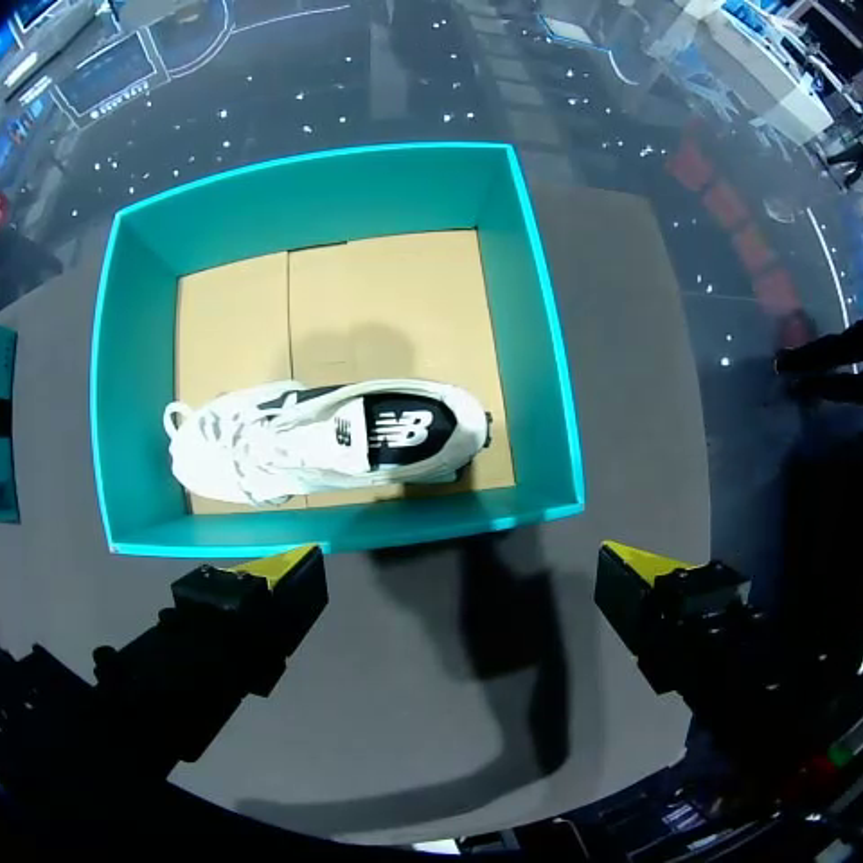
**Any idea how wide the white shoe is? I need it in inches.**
3.1in

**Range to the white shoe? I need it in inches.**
10.3in

